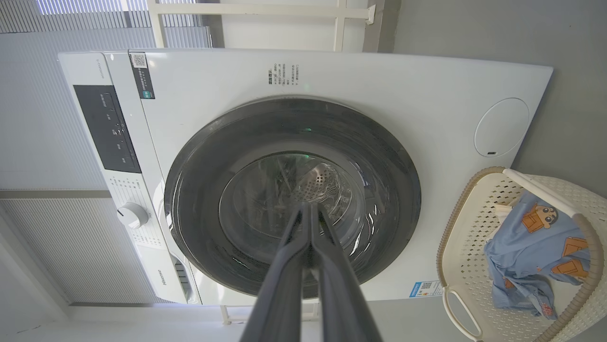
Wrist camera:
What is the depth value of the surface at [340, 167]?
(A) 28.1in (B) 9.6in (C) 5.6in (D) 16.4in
(D) 16.4in
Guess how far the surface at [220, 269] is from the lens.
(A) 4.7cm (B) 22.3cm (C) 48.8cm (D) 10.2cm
(C) 48.8cm
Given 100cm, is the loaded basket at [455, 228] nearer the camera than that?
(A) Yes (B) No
(A) Yes
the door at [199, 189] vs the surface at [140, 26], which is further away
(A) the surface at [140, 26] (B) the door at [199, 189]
(A) the surface at [140, 26]
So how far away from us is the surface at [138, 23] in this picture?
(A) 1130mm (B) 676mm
(A) 1130mm
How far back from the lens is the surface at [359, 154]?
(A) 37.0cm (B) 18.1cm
(A) 37.0cm
